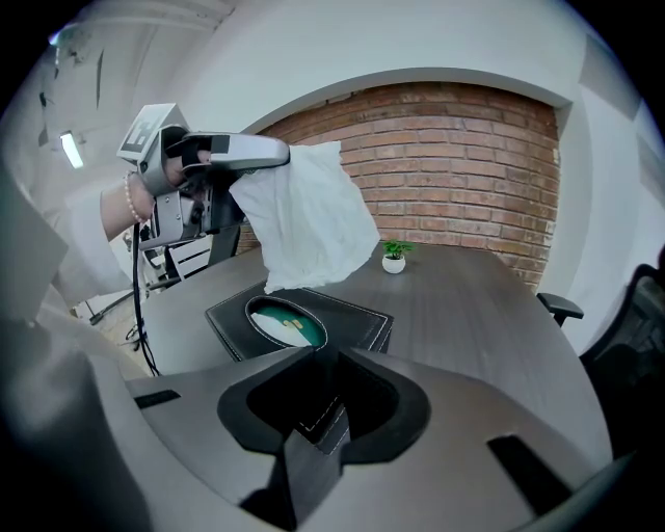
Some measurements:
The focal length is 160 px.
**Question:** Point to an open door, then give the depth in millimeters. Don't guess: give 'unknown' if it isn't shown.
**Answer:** unknown

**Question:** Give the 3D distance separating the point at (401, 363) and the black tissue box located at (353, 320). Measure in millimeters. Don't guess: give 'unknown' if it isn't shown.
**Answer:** 82 millimeters.

